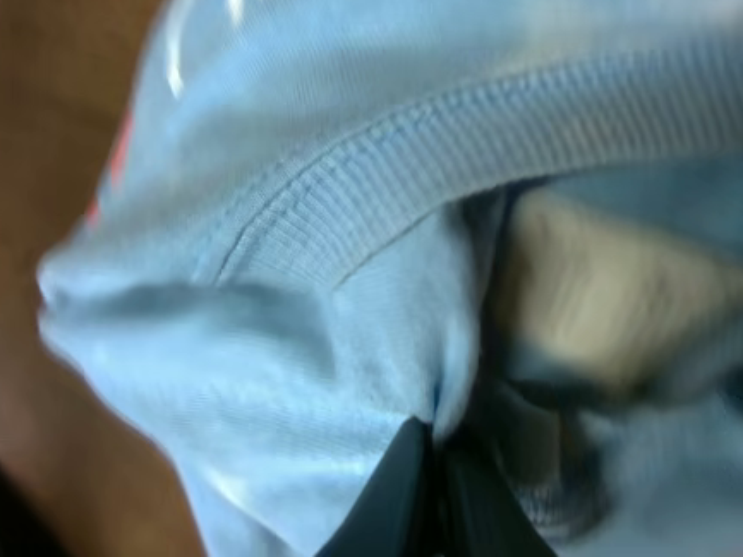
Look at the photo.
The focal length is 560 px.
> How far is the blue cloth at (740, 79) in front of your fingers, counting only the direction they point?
0.024 metres
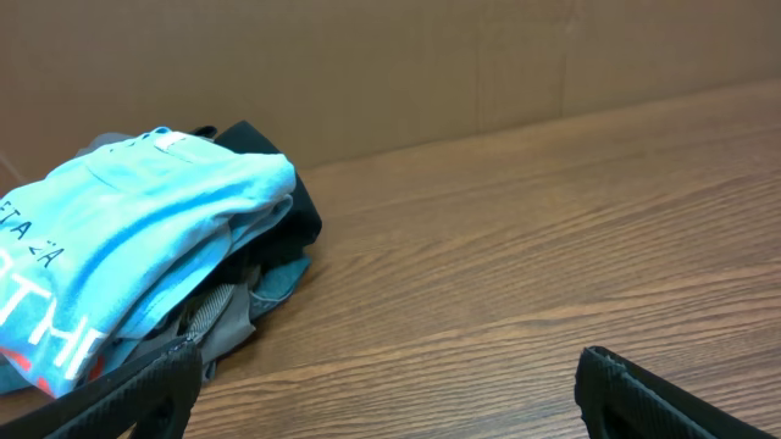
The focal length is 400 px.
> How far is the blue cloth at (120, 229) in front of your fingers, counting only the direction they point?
0.150 metres
